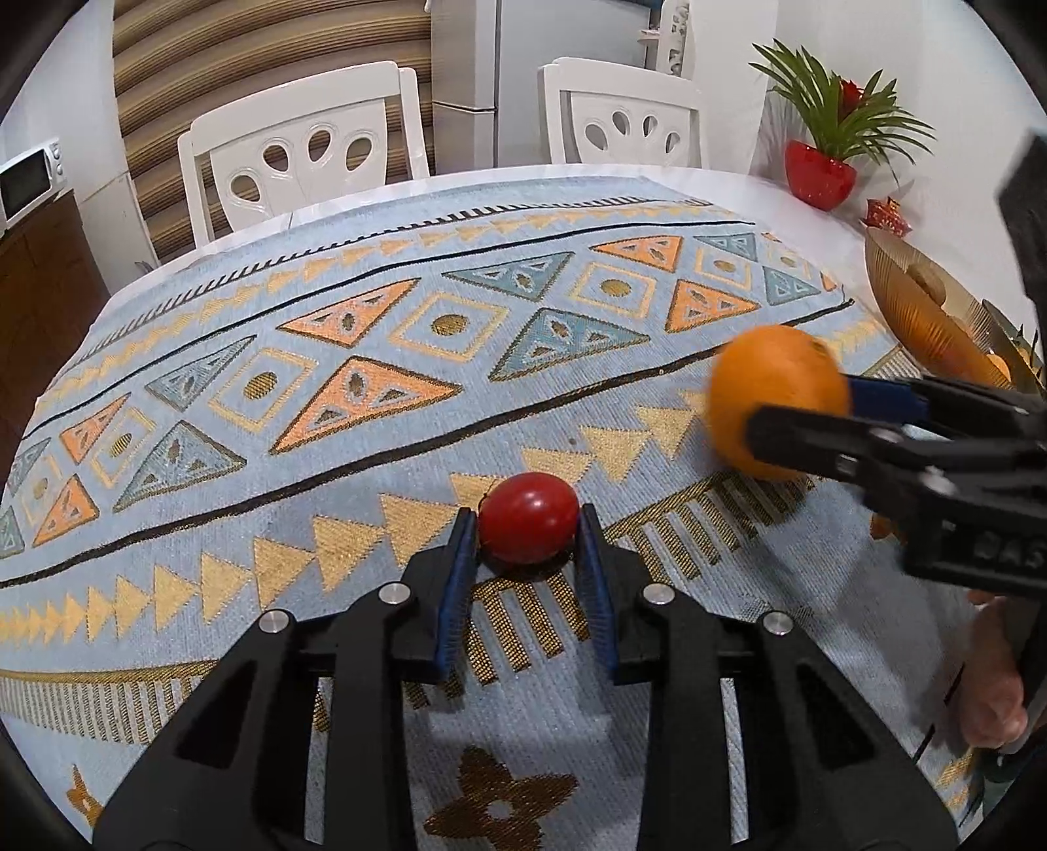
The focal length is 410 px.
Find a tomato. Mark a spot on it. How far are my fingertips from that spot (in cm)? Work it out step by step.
Where the fingertips would meet: at (523, 525), depth: about 13.1 cm
Tomato: at (529, 515), depth: about 10.9 cm
Ahead = object depth - fingertip depth = 10.9 - 13.1 = -2.2 cm
Right of the fingertips: about 0.2 cm
Down from the fingertips: about -0.9 cm
Straight-line distance = sqrt(ahead^2 + right^2 + down^2) = sqrt((-2.2)^2 + 0.2^2 + (-0.9)^2) = 2.4 cm
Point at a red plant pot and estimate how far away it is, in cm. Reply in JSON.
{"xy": [823, 181], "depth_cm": 48.7}
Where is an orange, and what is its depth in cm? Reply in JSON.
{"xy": [772, 364], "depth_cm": 11.3}
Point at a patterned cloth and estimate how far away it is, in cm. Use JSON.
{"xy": [281, 421], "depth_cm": 15.5}
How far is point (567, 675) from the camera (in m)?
0.10
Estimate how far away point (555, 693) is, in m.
0.10
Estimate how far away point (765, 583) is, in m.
0.12
